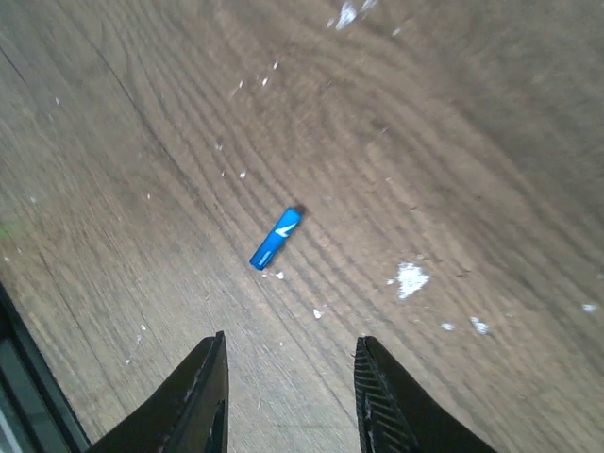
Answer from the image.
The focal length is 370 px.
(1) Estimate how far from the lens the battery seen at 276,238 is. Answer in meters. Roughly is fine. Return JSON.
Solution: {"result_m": 0.22}
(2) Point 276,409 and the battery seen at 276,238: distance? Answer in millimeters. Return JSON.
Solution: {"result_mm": 108}
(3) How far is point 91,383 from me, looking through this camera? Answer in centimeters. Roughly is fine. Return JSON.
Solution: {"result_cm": 27}
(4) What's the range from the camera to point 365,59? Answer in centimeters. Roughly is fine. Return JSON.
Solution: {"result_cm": 22}
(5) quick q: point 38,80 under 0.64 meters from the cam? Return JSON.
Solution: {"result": true}
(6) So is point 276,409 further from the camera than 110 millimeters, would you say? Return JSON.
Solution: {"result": true}
